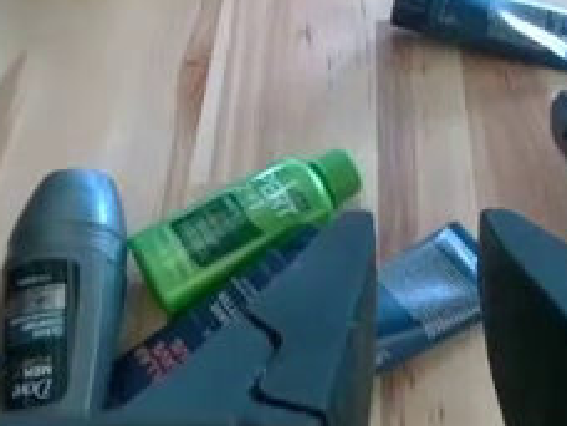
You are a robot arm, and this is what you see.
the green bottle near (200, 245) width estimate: 30 mm.
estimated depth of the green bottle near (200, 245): 319 mm.
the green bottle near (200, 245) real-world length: 97 mm.
